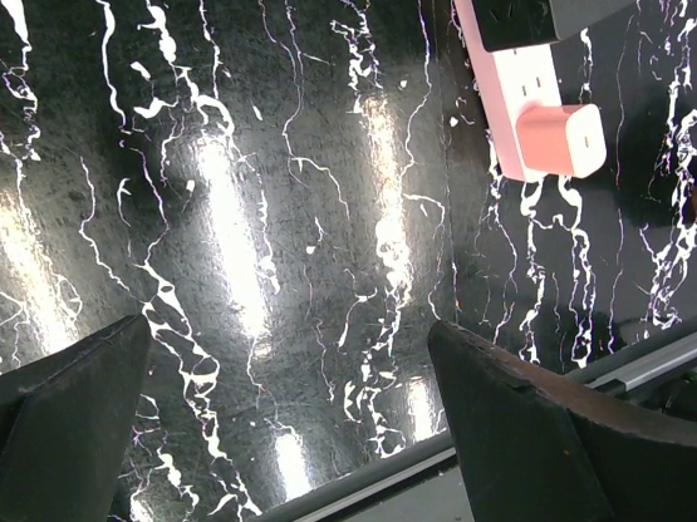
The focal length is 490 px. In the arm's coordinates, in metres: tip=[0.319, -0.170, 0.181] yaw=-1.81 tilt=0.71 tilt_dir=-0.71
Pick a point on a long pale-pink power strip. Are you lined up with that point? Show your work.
Long pale-pink power strip: pixel (541, 136)
Where the gripper would land, going straight down: (193, 232)
Error right in the image ≈ 0.215 m
Error up in the image ≈ 0.062 m
Image right, in the arm's axes = (cos(yaw), sin(yaw)) = (cos(-1.81), sin(-1.81)) = (-0.237, -0.972)
Image up, in the arm's axes = (-sin(yaw), cos(yaw)) = (0.972, -0.237)
Move = error right × image right + error up × image up = 0.215 × (-0.237, -0.972) + 0.062 × (0.972, -0.237) = (0.009, -0.224) m
New position = tip + move = (0.319, -0.170) + (0.009, -0.224) = (0.328, -0.394) m
Length of the move = √(0.009² + (-0.224)²) = 0.224 m
Lined up (within 0.02 m)? 0.224 ≥ 0.02, so no
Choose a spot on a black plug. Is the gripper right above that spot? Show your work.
Black plug: pixel (530, 3)
Where the gripper would land, going straight down: (193, 232)
Error right in the image ≈ 0.165 m
Error up in the image ≈ 0.129 m
Image right, in the arm's axes = (cos(yaw), sin(yaw)) = (cos(-1.81), sin(-1.81)) = (-0.237, -0.972)
Image up, in the arm's axes = (-sin(yaw), cos(yaw)) = (0.972, -0.237)
Move = error right × image right + error up × image up = 0.165 × (-0.237, -0.972) + 0.129 × (0.972, -0.237) = (0.086, -0.191) m
New position = tip + move = (0.319, -0.170) + (0.086, -0.191) = (0.405, -0.361) m
Length of the move = √(0.086² + (-0.191)²) = 0.209 m
Lined up (within 0.02 m)? 0.209 ≥ 0.02, so no
